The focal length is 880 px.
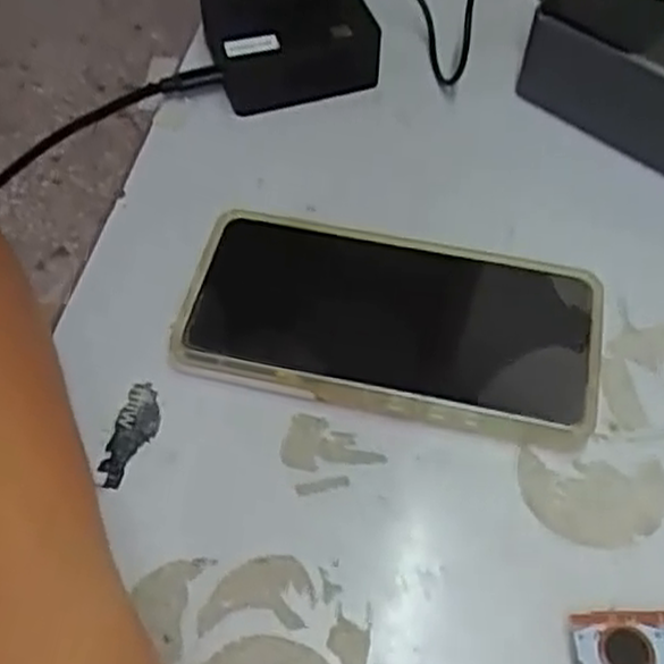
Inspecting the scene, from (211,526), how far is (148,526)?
23 millimetres

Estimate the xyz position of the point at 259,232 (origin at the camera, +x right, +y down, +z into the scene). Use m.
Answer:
(-0.032, -0.044, 0.389)

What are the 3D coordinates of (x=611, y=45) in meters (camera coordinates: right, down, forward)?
(0.127, -0.131, 0.407)

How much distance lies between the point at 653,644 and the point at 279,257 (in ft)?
0.687

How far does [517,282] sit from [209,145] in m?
0.198

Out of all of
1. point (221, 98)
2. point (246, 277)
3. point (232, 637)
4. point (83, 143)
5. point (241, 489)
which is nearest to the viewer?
point (232, 637)

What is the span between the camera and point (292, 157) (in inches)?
18.57

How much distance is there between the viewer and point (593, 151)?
441 mm

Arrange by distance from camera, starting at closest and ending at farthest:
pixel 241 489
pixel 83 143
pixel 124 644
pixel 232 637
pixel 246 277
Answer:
1. pixel 124 644
2. pixel 232 637
3. pixel 241 489
4. pixel 246 277
5. pixel 83 143

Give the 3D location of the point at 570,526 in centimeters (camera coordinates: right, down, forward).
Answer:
(8.7, 7.1, 32.3)

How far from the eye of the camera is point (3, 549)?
259mm

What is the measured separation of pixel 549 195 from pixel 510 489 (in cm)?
19.2

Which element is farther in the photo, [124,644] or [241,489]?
[241,489]

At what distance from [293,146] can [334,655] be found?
271mm

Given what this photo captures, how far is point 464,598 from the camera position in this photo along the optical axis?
0.306 m

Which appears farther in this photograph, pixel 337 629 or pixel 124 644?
pixel 337 629

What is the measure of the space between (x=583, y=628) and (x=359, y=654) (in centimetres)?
7.5

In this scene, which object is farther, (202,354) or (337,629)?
(202,354)

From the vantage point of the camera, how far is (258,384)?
34.7 centimetres

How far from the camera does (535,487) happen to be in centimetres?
33.1

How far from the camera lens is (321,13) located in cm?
42.8

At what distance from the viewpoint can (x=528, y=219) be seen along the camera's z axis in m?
0.475

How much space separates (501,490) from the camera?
0.330 m
